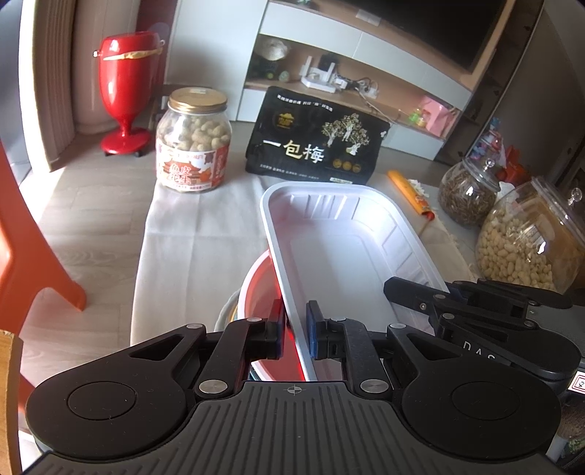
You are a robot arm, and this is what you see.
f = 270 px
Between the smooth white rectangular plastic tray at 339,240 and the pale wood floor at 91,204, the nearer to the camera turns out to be the smooth white rectangular plastic tray.
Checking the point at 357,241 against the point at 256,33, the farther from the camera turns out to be the point at 256,33.
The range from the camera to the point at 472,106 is 184 cm.
